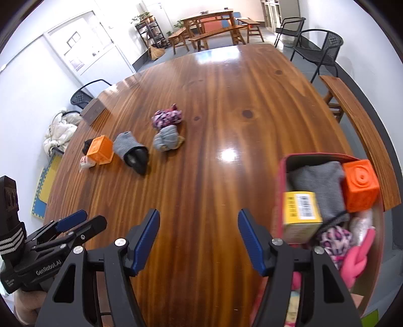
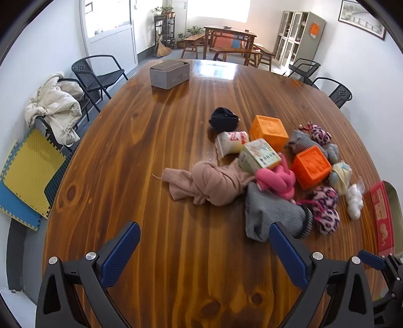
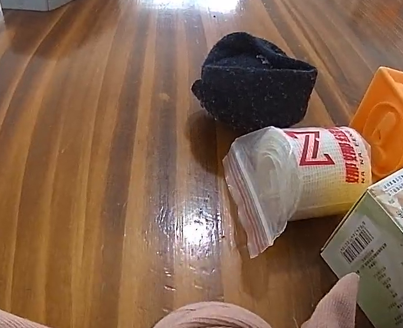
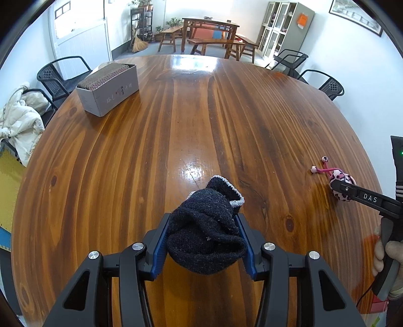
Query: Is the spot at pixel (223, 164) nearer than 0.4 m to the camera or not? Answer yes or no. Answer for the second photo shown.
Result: Yes
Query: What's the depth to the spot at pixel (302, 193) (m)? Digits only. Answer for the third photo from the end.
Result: 0.245
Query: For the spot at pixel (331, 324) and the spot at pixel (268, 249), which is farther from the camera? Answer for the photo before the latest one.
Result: spot at pixel (268, 249)
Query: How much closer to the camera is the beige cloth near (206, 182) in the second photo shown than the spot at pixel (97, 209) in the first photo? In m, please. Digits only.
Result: 0.092
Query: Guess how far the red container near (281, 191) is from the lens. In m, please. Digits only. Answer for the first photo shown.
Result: 0.160
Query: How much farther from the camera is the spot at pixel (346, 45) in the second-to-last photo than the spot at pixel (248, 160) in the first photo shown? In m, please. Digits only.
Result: 0.048
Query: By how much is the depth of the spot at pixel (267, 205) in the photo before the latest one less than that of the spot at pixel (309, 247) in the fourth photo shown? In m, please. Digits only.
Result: 0.028
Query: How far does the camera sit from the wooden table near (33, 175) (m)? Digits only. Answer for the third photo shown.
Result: 0.155
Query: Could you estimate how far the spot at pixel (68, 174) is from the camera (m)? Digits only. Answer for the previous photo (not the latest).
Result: 0.157
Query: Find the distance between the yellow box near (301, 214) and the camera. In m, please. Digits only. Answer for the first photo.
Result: 0.132
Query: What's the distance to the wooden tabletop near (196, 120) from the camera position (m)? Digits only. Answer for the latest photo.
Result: 0.234
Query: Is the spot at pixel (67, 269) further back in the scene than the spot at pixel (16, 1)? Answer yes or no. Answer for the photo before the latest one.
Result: No
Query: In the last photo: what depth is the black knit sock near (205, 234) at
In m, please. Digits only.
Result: 0.083
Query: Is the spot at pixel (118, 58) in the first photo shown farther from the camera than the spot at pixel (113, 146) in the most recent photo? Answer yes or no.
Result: Yes
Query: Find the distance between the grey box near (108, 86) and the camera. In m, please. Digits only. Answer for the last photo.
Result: 0.190
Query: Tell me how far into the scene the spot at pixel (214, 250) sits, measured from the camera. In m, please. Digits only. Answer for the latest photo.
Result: 0.084
